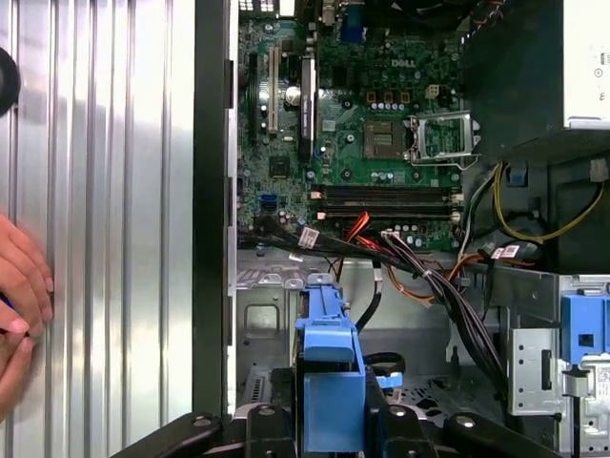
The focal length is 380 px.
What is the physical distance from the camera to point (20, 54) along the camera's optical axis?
1.294ft

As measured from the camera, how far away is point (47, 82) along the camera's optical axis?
1.297ft

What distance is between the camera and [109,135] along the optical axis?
39.8cm

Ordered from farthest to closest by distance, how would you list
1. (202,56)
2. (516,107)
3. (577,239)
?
(577,239), (516,107), (202,56)

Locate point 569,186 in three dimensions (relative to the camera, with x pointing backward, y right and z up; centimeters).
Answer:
(-39.4, 28.0, 4.9)

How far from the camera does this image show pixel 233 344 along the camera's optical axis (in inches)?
9.59

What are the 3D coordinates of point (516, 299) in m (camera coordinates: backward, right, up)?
(-0.311, 0.176, -0.055)

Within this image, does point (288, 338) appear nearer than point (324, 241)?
No

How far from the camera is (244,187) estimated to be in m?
0.390

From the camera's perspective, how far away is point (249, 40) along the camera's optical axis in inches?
15.37

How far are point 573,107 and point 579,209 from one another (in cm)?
14.8

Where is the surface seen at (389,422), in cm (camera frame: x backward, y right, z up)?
(-10.3, 2.4, -5.2)

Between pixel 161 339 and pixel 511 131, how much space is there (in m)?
0.395

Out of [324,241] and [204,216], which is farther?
[324,241]

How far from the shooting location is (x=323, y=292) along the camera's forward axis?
0.624ft

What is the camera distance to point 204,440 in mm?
98

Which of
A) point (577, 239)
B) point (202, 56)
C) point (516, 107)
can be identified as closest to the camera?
point (202, 56)

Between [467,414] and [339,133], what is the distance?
0.330m

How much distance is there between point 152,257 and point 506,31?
1.328 ft

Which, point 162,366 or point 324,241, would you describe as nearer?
point 324,241

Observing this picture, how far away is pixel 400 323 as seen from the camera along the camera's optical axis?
1.375ft

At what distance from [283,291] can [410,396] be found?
170 millimetres

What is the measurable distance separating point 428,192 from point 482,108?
3.82 inches
